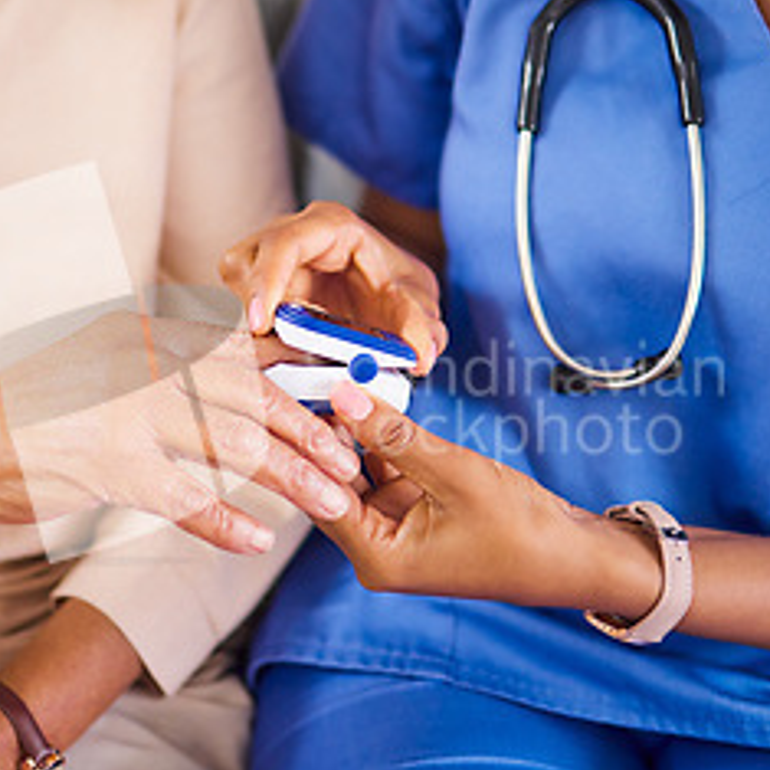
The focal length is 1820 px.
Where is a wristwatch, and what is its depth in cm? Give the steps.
Pixel: (670, 568)
Opposite edges: (647, 643), (663, 509)
Size in pixels = sqrt((663 - 647)**2 + (643 - 509)**2) = 135 px
Actual size ~ 5.8 cm
Depth = focal length * actual size / size in pixels = 1820 * 5.8 / 135 = 78.2 cm
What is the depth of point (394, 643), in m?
0.862
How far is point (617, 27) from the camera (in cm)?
82.7
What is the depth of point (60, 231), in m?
0.871
